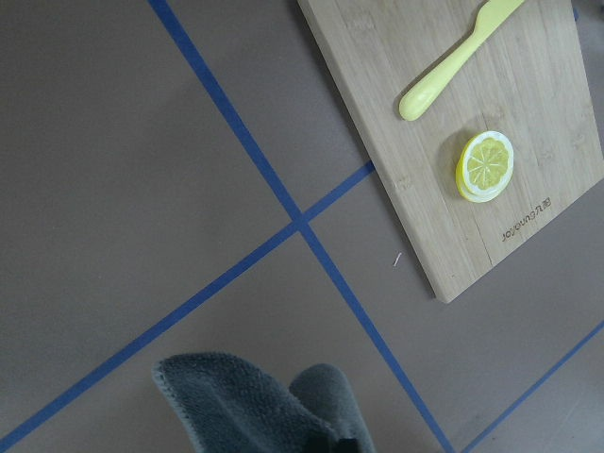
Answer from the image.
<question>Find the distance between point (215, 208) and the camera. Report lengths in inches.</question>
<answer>Depth: 13.5 in.</answer>
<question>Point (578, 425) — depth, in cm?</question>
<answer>63.3 cm, roughly.</answer>
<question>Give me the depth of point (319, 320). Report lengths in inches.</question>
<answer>16.1 in or so.</answer>
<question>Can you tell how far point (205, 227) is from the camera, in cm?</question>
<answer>That's 34.4 cm.</answer>
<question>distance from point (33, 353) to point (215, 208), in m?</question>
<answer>About 0.169 m, straight-line.</answer>
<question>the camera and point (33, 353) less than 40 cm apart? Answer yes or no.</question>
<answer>yes</answer>
